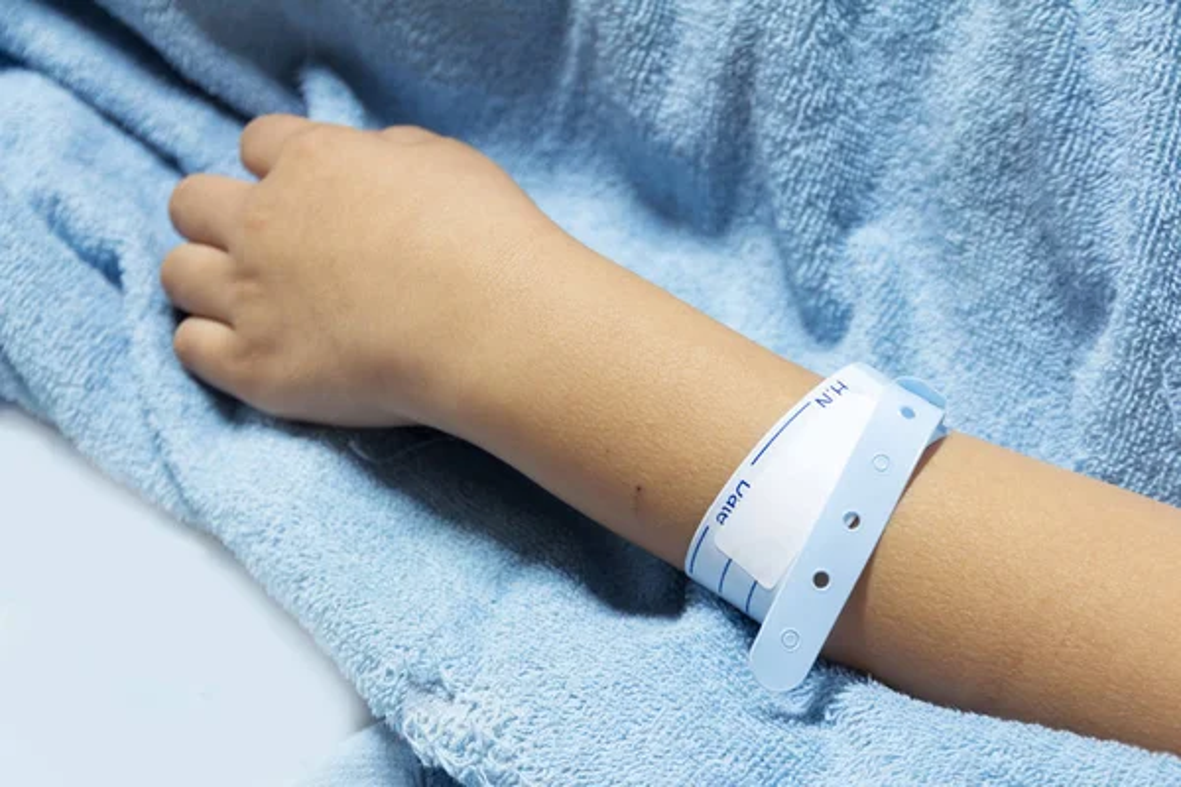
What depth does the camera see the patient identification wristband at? Approximately 32.3 centimeters.
